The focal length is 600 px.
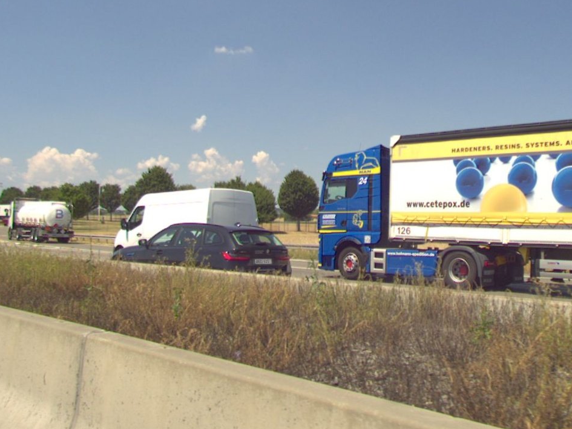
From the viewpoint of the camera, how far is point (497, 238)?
14.3 meters

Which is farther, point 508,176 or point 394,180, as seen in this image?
point 394,180

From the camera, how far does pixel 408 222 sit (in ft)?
55.5

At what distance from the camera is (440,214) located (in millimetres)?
15266

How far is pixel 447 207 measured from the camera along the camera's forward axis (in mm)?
15162

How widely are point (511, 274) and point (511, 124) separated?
11.4ft

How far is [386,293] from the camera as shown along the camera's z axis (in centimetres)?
1398

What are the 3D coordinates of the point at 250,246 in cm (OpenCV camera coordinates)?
(-59, 55, 1063)

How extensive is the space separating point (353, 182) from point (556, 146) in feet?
20.0

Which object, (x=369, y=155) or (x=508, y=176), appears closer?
(x=508, y=176)

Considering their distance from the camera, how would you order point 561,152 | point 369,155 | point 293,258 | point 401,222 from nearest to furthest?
point 293,258 → point 561,152 → point 401,222 → point 369,155

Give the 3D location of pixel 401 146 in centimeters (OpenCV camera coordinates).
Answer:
(321, -184, 1643)

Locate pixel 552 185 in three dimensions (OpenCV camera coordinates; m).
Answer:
(6.05, -0.64, 13.21)

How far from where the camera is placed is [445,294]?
1384 centimetres

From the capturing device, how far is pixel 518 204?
13767mm

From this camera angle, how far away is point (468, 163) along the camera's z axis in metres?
14.8

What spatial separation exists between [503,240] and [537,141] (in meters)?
2.38

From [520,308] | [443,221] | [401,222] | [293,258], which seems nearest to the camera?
[293,258]

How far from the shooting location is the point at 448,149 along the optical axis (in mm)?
15215

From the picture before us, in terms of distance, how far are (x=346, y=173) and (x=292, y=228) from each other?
691 centimetres

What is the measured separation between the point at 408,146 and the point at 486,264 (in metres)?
4.29

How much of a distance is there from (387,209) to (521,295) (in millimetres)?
4425
